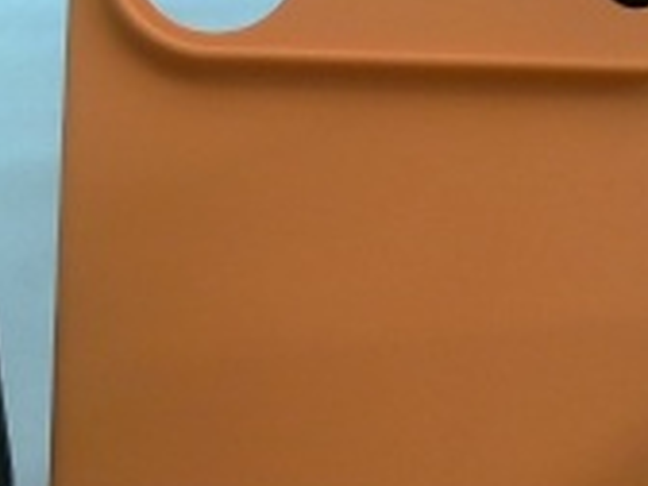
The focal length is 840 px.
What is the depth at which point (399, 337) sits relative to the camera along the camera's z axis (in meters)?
0.073

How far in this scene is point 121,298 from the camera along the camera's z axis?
0.237 feet

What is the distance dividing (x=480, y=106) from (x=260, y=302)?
2.6cm

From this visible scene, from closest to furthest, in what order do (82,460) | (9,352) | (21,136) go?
(82,460)
(9,352)
(21,136)

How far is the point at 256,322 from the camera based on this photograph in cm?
7.3

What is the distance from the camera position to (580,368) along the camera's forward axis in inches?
2.89

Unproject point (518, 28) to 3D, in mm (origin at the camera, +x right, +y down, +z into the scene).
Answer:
(17, -19, 77)

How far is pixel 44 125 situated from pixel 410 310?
0.576 ft

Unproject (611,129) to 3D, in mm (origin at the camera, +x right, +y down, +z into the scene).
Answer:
(26, -10, 76)

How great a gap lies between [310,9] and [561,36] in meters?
0.023

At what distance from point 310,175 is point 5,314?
0.118m

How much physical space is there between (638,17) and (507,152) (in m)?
0.018

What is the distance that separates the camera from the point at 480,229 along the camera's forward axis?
7.5 cm

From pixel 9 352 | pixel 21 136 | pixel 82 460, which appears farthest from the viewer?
pixel 21 136

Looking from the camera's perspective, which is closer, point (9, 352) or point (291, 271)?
point (291, 271)

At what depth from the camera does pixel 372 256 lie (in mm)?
74

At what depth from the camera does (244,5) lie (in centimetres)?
31.5

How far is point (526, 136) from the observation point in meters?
0.076

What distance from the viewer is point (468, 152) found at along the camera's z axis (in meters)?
0.075

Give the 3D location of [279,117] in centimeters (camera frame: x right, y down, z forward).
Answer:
(-0.4, -1.1, 7.5)

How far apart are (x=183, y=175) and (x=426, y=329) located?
25 mm

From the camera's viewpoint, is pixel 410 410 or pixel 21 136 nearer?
pixel 410 410

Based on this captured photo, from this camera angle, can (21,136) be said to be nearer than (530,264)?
No
